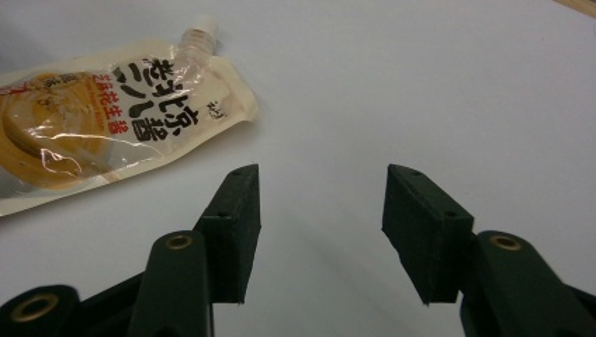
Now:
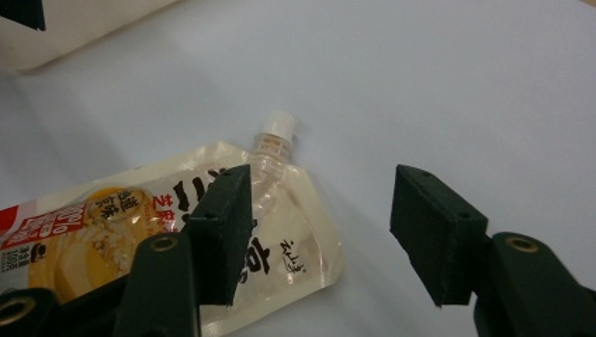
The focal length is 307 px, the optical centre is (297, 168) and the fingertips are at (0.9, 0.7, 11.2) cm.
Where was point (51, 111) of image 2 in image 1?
out of view
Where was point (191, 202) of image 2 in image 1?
[128, 79]
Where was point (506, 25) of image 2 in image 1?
out of view
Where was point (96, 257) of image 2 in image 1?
[41, 110]
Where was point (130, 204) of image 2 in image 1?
[70, 78]
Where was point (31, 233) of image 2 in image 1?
out of view
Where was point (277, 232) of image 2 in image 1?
[204, 99]
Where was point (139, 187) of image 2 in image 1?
[79, 71]
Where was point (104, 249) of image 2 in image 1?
[49, 105]
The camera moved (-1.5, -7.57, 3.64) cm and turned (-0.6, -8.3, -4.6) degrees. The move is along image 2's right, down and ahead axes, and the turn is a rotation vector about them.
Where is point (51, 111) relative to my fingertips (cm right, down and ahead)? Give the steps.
In image 1: out of view, so can't triangulate
Depth by eye ≈ 19.0 cm
Right of the camera ≈ -15.4 cm
Down from the camera ≈ -3.5 cm
From the fingertips = (right, down, depth) − fingertips = (-15.4, -3.5, 19.0) − (0.9, 0.7, 11.2) = (-16.3, -4.2, 7.8) cm
Between the fingers? no
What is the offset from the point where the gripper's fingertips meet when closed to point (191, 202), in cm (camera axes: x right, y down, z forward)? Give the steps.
In image 1: (128, 79)
Lens distortion: small
Corrected for the turn = (128, 79) rotated by (0.6, 8.3, 4.6) degrees = (189, 70)
Disparity in y = 70 − 202 = -132 px
Pixels from centre = 70 − 168 = -98 px
Depth = (focal length × move down − pixels from centre × move ahead) ÷ disparity = (307 × (-7.57) − (-98) × 3.64) ÷ (-132) = (-2323.99 − (-356.72)) ÷ (-132) = -1967.27 ÷ (-132) = 14.9 cm
Right of the camera = (x − centre x) × depth ÷ focal length = (191 − 297) × 14.9 ÷ 307 = -5.1 cm
Down from the camera = (y − centre y) × depth ÷ focal length = (202 − 168) × 14.9 ÷ 307 = 1.7 cm
From the fingertips = (right, down, depth) − fingertips = (-5.1, 1.7, 14.9) − (0.9, 0.7, 11.2) = (-6.0, 1.0, 3.7) cm
Between the fingers? no
